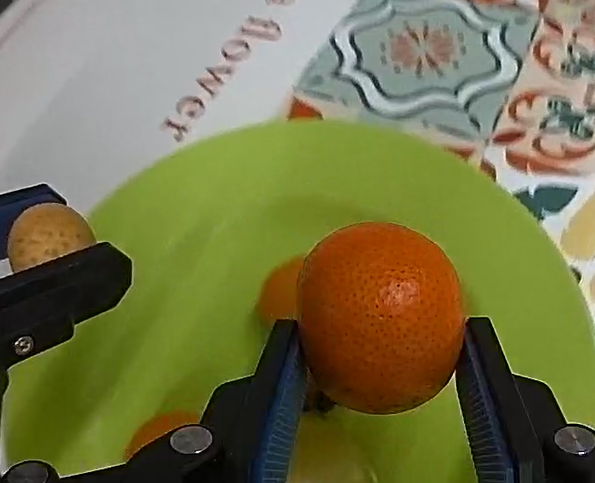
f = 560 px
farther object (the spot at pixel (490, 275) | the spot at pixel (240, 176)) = The spot at pixel (240, 176).
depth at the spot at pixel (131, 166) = 272 mm.
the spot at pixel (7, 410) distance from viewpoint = 199 mm.
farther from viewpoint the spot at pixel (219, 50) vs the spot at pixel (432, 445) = The spot at pixel (219, 50).
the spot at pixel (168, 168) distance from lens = 235 mm.
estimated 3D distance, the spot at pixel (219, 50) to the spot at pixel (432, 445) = 230 mm.
